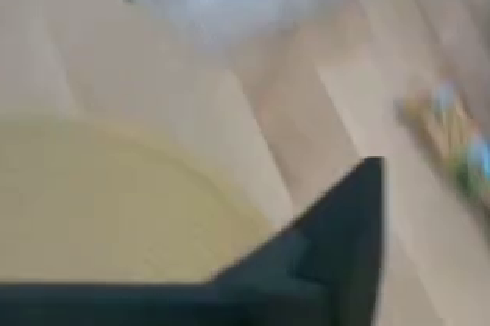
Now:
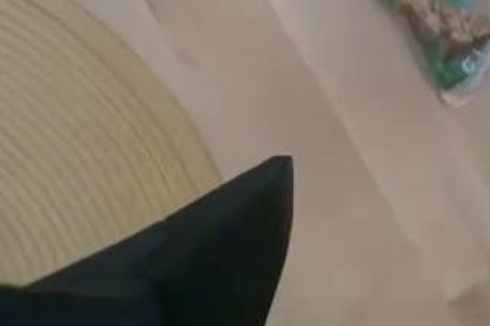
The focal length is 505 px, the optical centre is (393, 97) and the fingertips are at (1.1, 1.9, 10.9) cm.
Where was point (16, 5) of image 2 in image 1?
[195, 186]
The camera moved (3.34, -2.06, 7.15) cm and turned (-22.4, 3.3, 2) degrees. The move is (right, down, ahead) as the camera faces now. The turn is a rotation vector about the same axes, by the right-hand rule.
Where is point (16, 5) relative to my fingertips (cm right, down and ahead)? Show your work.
Same point in image 1: (195, 186)
Lens distortion: small
With the camera's turn undone = (195, 186) rotated by (22.4, -3.3, -2) degrees = (159, -7)
Shift in x = 159 - 16 = 143 px
Pixels from centre = 159 - 393 = -234 px
Depth = (focal length × move right - pixels from centre × move ahead) / shift = (505 × 3.34 - (-234) × 7.15) / 143 = (1686.7 - (-1673.1)) / 143 = 3359.8 / 143 = 23.5 cm
Right of the camera ≈ -17.8 cm
Down from the camera ≈ -4.3 cm
Offset = (right, down, depth) - fingertips = (-17.8, -4.3, 23.5) - (1.1, 1.9, 10.9) = (-18.9, -6.2, 12.6) cm
Is that point where the fingertips would close? no
